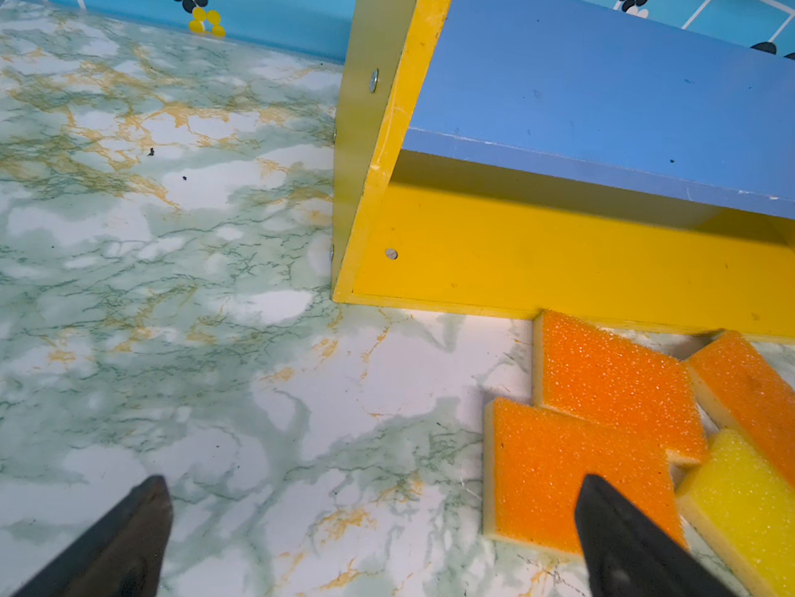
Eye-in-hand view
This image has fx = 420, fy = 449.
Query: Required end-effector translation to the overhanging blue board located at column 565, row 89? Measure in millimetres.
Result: 118 right / 62 up / 200 forward
